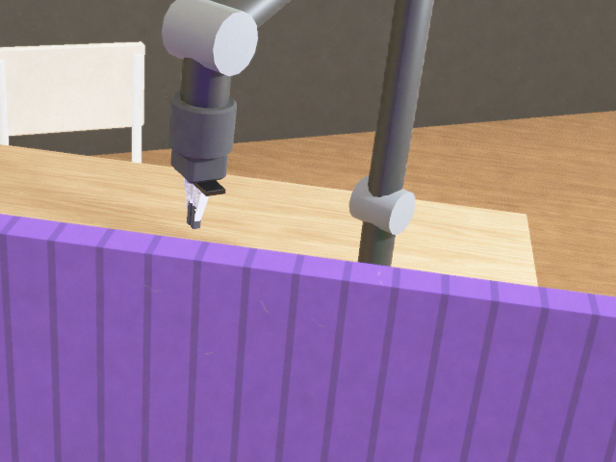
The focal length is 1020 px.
* **the point at column 409, row 261 depth value:** 5.6 feet
* **camera-to-point at column 394, row 61 distance:** 4.5 feet
* **the point at column 357, row 228 camera range:** 5.8 feet
* **the point at column 372, row 247 farther than the point at column 199, row 185 by:** 1.3 feet
